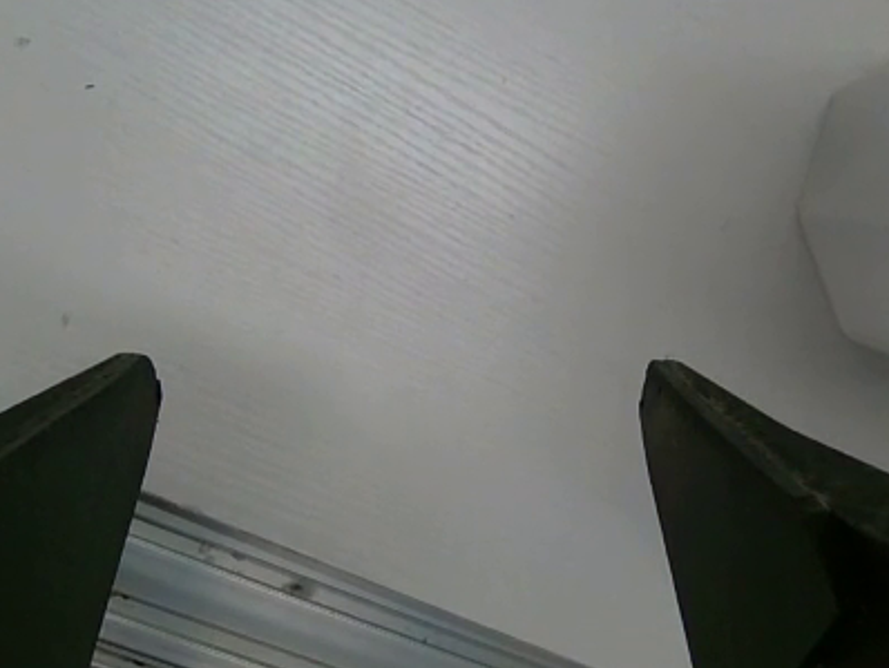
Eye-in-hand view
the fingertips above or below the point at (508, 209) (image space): below
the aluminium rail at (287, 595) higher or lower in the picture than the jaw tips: lower
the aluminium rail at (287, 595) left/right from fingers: left: 0.049 metres
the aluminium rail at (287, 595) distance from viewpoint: 0.342 metres
